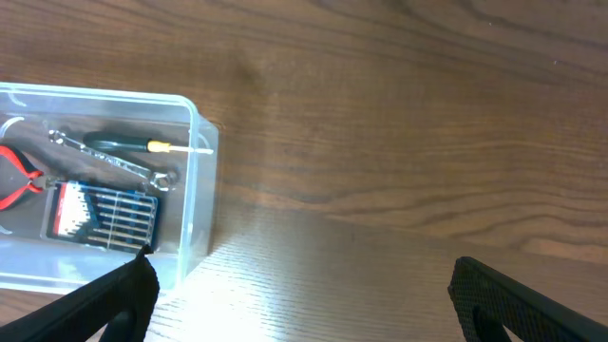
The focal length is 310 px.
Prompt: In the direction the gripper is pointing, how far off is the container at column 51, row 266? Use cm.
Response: 20.3 cm

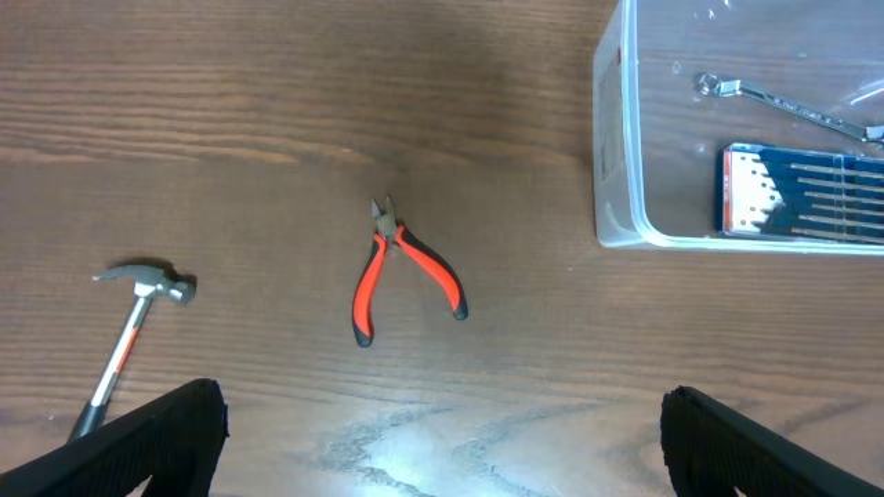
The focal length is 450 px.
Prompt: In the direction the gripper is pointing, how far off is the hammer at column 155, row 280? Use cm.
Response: 20.6 cm

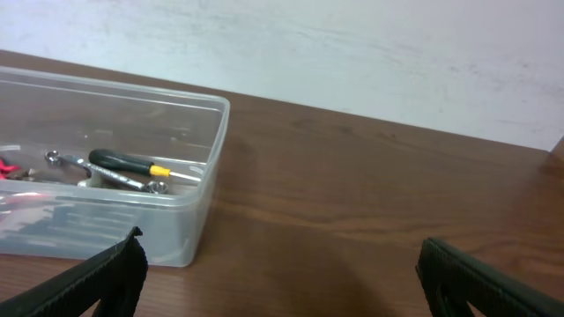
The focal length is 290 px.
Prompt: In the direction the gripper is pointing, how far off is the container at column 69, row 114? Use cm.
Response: 28.2 cm

